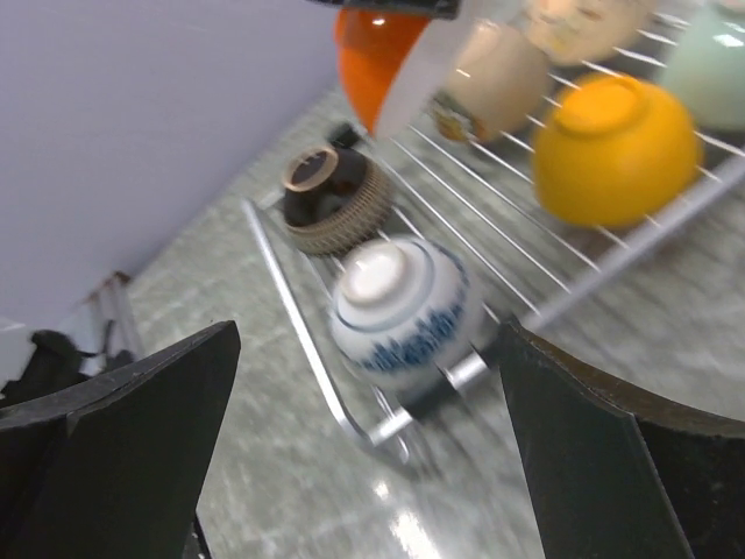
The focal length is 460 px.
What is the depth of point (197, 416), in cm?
11.8
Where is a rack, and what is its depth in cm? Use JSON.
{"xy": [541, 264], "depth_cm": 36.6}
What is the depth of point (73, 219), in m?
0.650
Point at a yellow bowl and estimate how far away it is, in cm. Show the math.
Pixel: (619, 151)
Edge pixels: (614, 226), (620, 76)
Span in pixels = sqrt((620 - 614)^2 + (226 - 76)^2) = 150 px
Physical span: about 9.7 cm
Distance from the camera = focal length * physical span / span in pixels = 460 * 9.7 / 150 = 29.7 cm
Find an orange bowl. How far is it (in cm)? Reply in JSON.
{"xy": [397, 57], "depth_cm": 22.3}
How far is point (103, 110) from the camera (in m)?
0.611
